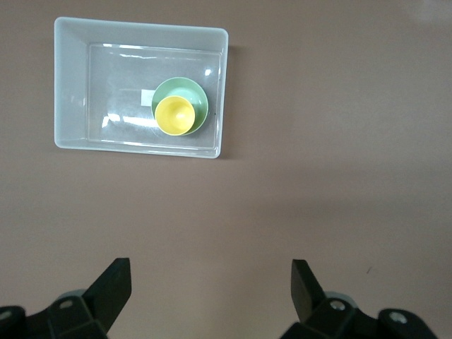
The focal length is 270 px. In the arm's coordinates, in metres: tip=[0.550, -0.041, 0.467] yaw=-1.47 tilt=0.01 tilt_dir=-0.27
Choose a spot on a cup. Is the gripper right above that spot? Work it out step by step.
Cup: pixel (175, 116)
Spot straight below the gripper: (223, 184)
Error right in the image ≈ -0.095 m
Error up in the image ≈ 0.149 m
Image right, in the arm's axes = (cos(yaw), sin(yaw)) = (cos(-1.47), sin(-1.47)) = (0.101, -0.995)
Image up, in the arm's axes = (-sin(yaw), cos(yaw)) = (0.995, 0.101)
Move = error right * image right + error up * image up = -0.095 * (0.101, -0.995) + 0.149 * (0.995, 0.101) = (0.139, 0.110) m
Target = tip + move = (0.550, -0.041) + (0.139, 0.110) = (0.689, 0.069) m
Distance to move = sqrt(0.139^2 + 0.110^2) = 0.177 m
Lined up (within 0.02 m)? 0.177 >= 0.02, so no
